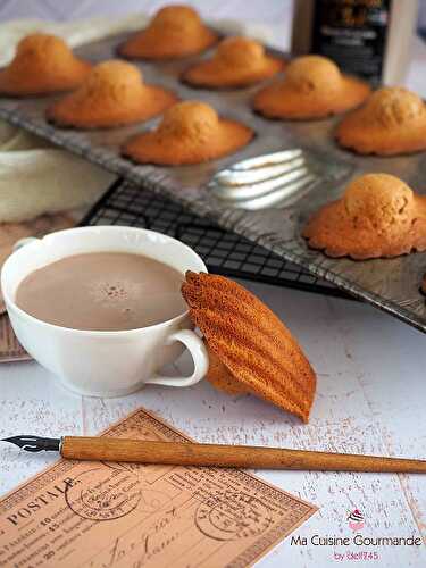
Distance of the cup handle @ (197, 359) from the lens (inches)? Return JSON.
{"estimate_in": 25.7}
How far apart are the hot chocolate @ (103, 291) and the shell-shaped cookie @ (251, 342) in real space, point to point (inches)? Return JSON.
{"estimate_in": 3.0}
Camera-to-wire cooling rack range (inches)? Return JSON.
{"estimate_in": 31.8}
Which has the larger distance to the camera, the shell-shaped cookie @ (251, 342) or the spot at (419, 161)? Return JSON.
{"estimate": "spot at (419, 161)"}
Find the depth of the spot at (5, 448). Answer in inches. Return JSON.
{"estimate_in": 25.6}
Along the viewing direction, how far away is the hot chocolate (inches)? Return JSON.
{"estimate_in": 26.6}
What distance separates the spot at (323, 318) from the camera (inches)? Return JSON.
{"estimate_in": 29.6}
